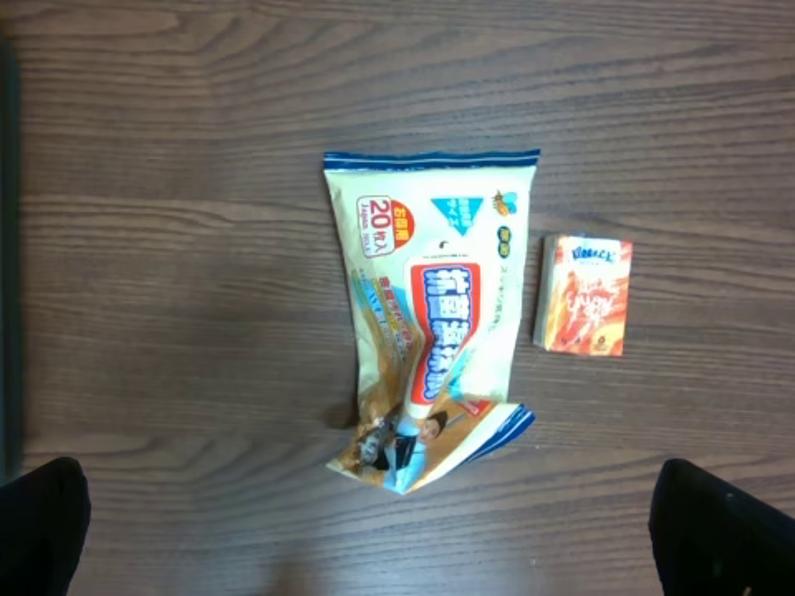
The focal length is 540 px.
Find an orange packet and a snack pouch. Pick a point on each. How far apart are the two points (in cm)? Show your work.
Orange packet: at (580, 323), depth: about 34.0 cm
Snack pouch: at (429, 207), depth: about 32.7 cm
Gap in the image plane: about 12.0 cm
Depth gap = 34.0 - 32.7 = 1.3 cm
Distance = sqrt(gap in the image plane^2 + depth gap^2) = sqrt(12.0^2 + 1.3^2) = 12.1 cm
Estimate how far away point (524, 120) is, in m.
0.360
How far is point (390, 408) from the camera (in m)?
0.341
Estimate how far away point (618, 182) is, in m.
0.364
